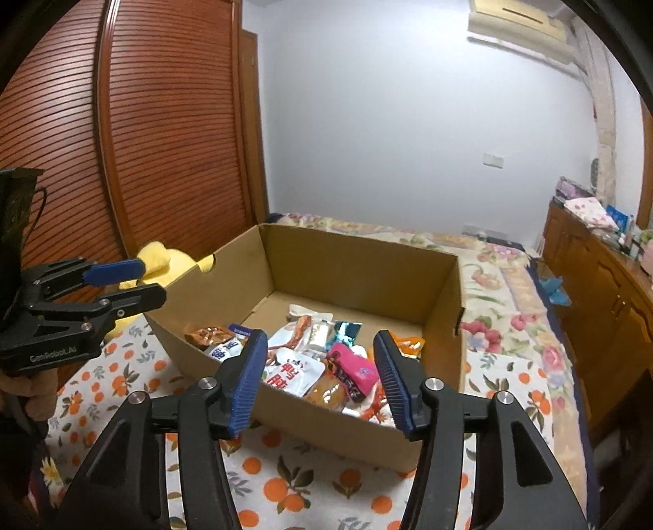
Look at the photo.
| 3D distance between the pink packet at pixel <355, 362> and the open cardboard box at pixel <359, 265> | 142 mm |
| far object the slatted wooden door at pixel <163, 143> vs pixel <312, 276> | the slatted wooden door at pixel <163, 143> |
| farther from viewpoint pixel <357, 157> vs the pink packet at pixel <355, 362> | pixel <357, 157> |
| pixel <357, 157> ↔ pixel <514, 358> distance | 1893 mm |
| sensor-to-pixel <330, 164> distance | 1968 mm |
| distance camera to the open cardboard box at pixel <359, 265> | 349 mm |
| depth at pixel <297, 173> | 2121 mm |
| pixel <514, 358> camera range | 267 mm |
